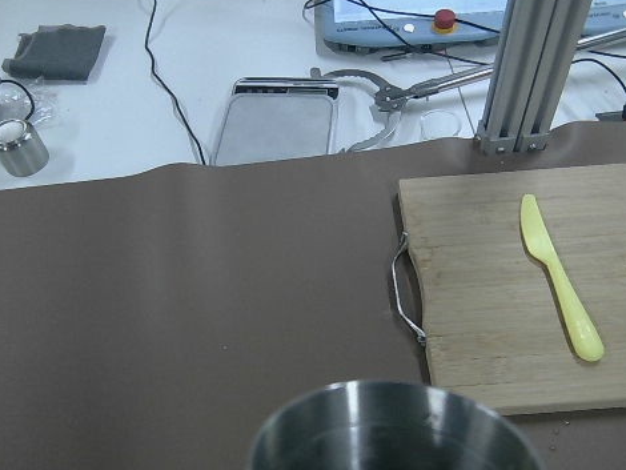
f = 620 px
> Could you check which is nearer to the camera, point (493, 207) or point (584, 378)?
point (584, 378)
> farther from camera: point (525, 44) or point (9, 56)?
point (9, 56)
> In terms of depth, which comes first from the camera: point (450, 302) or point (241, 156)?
point (450, 302)
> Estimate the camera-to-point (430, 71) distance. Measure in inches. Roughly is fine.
34 in
